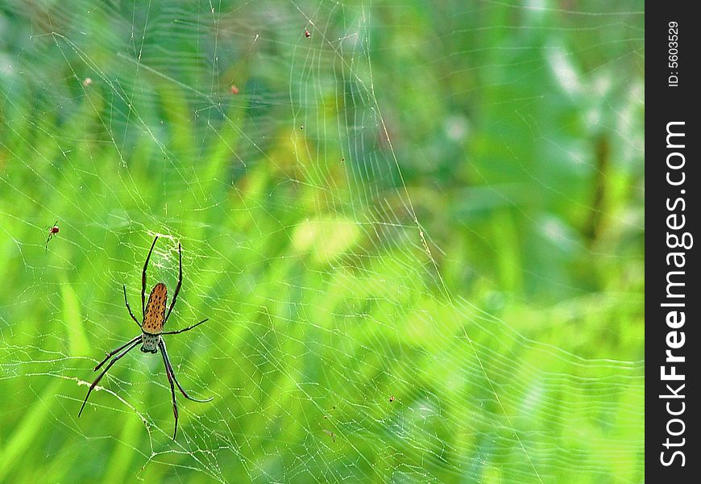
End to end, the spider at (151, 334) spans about 4.1in.
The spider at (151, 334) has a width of 2.1in.
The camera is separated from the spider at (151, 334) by 24.5in.
